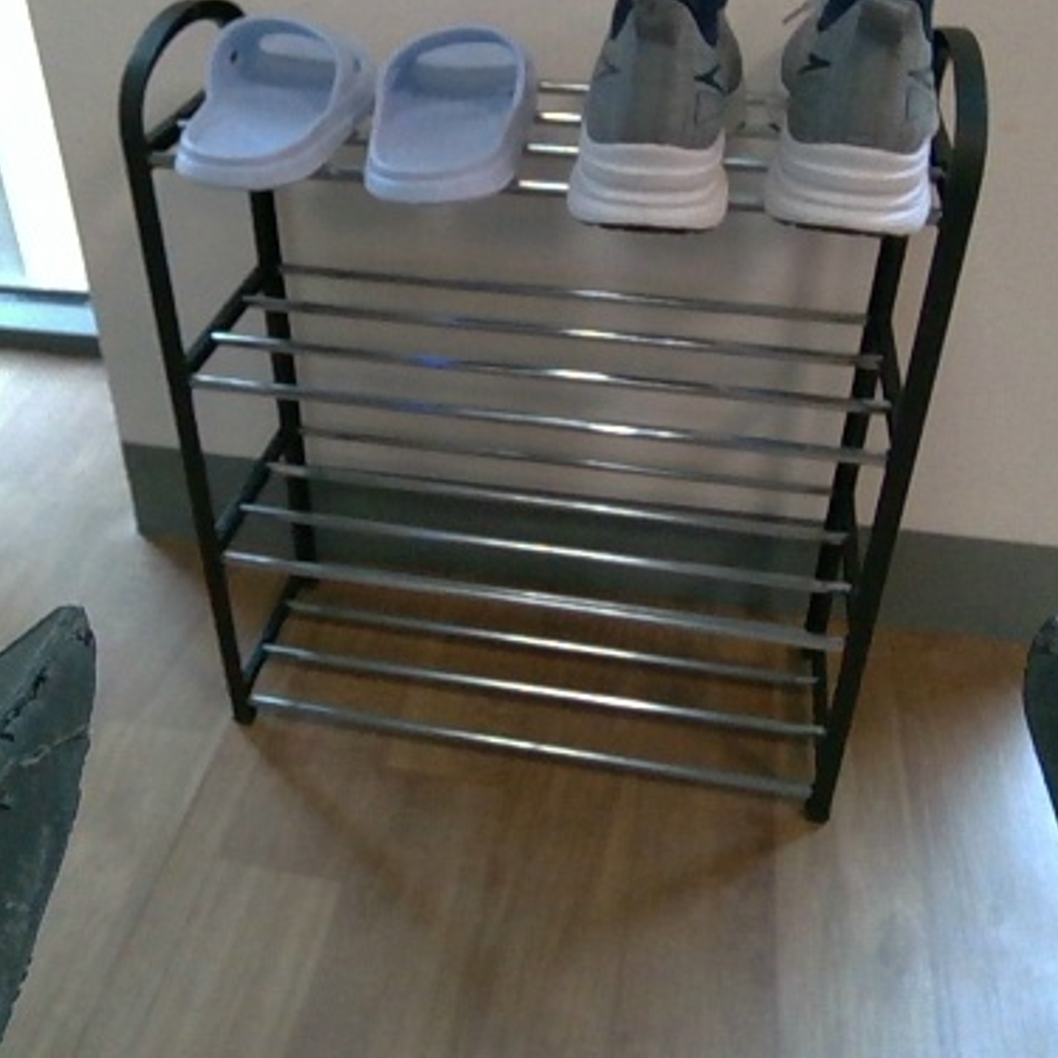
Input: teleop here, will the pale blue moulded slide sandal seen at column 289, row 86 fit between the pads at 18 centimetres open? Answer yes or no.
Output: Yes
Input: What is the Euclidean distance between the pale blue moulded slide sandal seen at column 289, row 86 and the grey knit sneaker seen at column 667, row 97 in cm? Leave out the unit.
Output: 25.8
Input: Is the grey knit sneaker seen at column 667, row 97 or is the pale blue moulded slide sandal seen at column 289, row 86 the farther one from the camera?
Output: pale blue moulded slide sandal
